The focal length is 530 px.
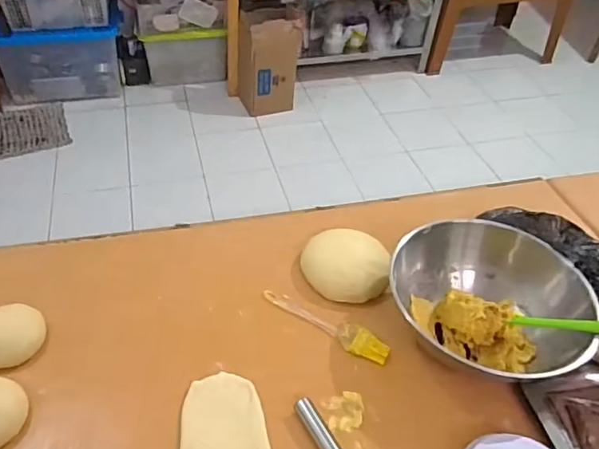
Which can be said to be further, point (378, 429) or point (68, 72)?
point (68, 72)

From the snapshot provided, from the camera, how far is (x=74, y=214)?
76.09 inches

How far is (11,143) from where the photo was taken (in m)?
2.195

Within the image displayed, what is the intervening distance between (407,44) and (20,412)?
8.308ft

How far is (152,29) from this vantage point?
2385mm

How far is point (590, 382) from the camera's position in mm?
761

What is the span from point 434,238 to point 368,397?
24.2cm

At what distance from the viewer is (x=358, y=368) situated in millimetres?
767

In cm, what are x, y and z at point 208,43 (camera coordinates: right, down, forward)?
(-44.1, -87.4, 249.5)

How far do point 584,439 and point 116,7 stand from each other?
245.7 cm

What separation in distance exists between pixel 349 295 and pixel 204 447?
304 mm

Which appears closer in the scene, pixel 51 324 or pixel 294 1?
pixel 51 324

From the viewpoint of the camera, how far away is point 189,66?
8.334 ft

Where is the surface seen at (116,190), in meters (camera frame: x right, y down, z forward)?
(-0.726, -0.136, 2.045)

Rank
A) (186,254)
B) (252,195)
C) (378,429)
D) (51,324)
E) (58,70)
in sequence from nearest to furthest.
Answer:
(378,429), (51,324), (186,254), (252,195), (58,70)

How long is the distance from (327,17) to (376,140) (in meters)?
0.827

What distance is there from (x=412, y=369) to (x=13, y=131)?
84.28 inches

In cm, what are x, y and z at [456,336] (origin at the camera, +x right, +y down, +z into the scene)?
(22.5, 16.2, 81.0)

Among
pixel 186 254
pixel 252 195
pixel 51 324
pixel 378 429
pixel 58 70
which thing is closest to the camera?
pixel 378 429

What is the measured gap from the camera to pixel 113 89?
2513 mm

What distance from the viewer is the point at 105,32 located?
236.5cm

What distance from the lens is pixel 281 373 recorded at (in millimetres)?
752
